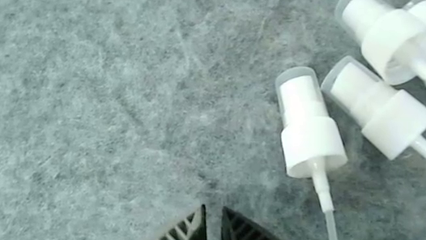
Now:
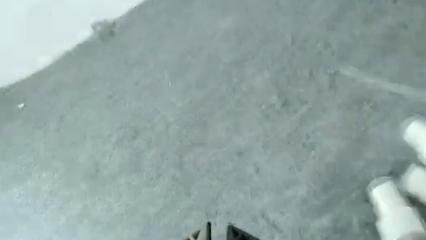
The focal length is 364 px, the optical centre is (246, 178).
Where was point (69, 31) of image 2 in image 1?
out of view
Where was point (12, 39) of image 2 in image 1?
out of view
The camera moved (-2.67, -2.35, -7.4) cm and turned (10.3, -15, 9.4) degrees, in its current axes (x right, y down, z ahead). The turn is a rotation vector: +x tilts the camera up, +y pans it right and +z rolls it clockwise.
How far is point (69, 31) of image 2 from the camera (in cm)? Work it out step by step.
Match in image 1: out of view, so can't triangulate
Depth by eye ≈ 50.7 cm
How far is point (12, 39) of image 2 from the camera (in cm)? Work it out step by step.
Match in image 1: out of view, so can't triangulate
Depth by eye ≈ 50.5 cm
